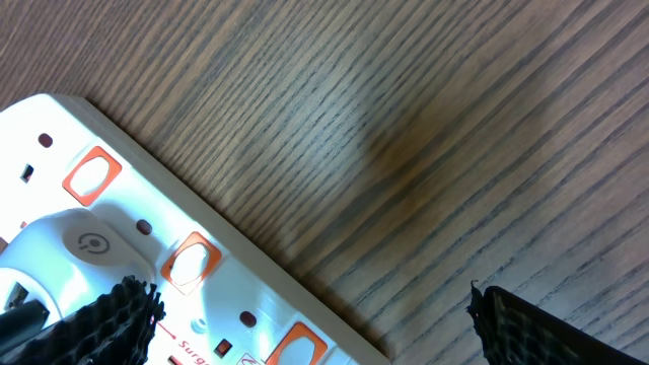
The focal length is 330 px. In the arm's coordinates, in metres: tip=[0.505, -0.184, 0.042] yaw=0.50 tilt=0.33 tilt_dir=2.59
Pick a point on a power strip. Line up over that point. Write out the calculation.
Power strip: at (246, 319)
Spot straight below the gripper: (339, 247)
Gap right in the picture ≈ -0.033 m
Gap up in the picture ≈ -0.023 m
Picture right, in the arm's axes = (cos(yaw), sin(yaw)) = (cos(0.50), sin(0.50)) = (0.878, 0.479)
Picture up, in the arm's axes = (-sin(yaw), cos(yaw)) = (-0.479, 0.878)
Move = gap right * picture right + gap up * picture up = -0.033 * (0.878, 0.479) + (-0.023) * (-0.479, 0.878) = (-0.018, -0.036) m
New position = tip + move = (0.505, -0.184) + (-0.018, -0.036) = (0.487, -0.220) m
Length of the move = sqrt((-0.018)^2 + (-0.036)^2) = 0.040 m
Lined up to begin with (within 0.02 m)? 0.040 >= 0.02, so no
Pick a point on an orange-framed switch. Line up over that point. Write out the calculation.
Orange-framed switch: at (195, 239)
Spot straight below the gripper: (339, 247)
Gap right in the picture ≈ -0.056 m
Gap up in the picture ≈ 0.007 m
Picture right, in the arm's axes = (cos(yaw), sin(yaw)) = (cos(0.50), sin(0.50)) = (0.878, 0.479)
Picture up, in the arm's axes = (-sin(yaw), cos(yaw)) = (-0.479, 0.878)
Move = gap right * picture right + gap up * picture up = -0.056 * (0.878, 0.479) + 0.007 * (-0.479, 0.878) = (-0.053, -0.021) m
New position = tip + move = (0.505, -0.184) + (-0.053, -0.021) = (0.452, -0.205) m
Length of the move = sqrt((-0.053)^2 + (-0.021)^2) = 0.057 m
Lined up to begin with (within 0.02 m)? 0.057 >= 0.02, so no
